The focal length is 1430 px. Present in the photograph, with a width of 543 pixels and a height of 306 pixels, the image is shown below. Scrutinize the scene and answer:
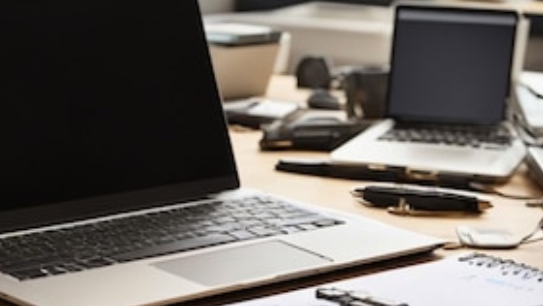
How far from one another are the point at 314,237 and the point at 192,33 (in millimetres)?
365

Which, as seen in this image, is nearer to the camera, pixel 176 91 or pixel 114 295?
pixel 114 295

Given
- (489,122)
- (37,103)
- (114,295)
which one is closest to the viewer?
(114,295)

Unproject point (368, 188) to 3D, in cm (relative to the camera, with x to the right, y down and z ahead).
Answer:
(13, 5, 192)

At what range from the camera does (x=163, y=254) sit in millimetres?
1526

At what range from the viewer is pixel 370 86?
8.30ft

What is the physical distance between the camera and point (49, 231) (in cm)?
160

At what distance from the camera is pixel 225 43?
2849 millimetres

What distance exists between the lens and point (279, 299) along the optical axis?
1378 millimetres

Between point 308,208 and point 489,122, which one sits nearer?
point 308,208

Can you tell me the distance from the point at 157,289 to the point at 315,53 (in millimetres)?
3005

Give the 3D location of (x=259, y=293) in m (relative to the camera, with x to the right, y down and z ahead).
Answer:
(-0.01, 0.14, 1.45)

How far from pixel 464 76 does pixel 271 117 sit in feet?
1.29

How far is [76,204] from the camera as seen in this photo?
166 centimetres

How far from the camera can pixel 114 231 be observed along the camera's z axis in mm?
1612

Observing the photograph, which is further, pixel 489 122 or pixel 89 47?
pixel 489 122

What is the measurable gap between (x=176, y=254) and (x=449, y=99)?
0.96m

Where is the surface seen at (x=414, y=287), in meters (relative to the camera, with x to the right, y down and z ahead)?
(0.14, 0.13, 1.42)

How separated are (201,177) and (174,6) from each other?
0.22 metres

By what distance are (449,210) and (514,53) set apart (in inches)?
24.5

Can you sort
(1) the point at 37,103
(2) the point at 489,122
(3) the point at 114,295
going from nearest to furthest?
(3) the point at 114,295 → (1) the point at 37,103 → (2) the point at 489,122

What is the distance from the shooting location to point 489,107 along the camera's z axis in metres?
2.36

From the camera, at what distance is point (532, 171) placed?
2.12 m
